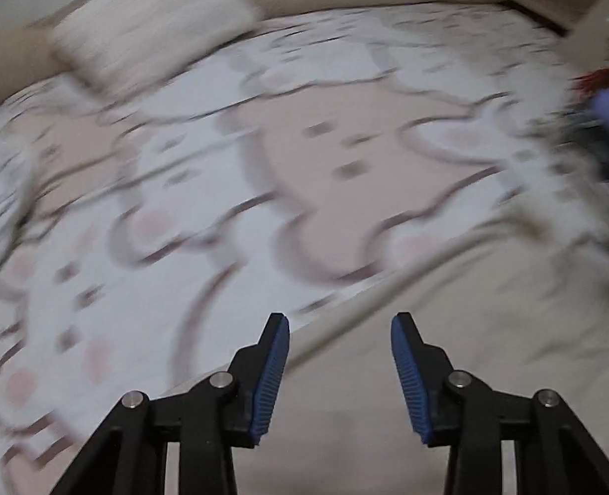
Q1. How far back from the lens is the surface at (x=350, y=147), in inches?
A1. 14.3

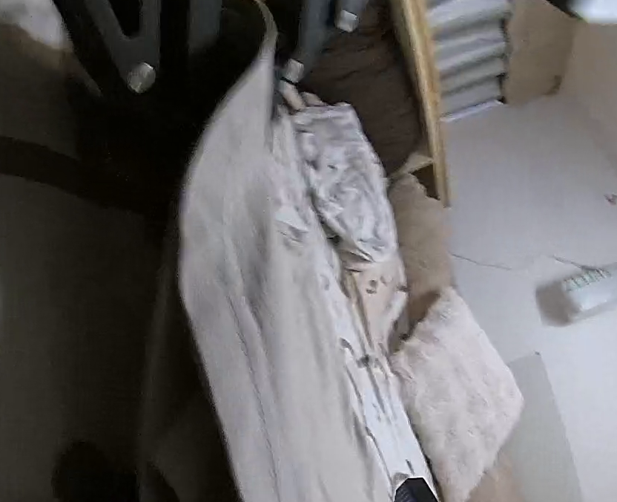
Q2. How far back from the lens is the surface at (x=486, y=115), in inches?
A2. 63.5

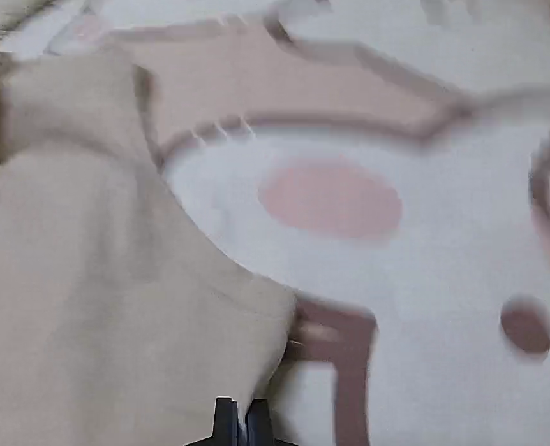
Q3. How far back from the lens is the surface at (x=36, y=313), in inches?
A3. 6.2

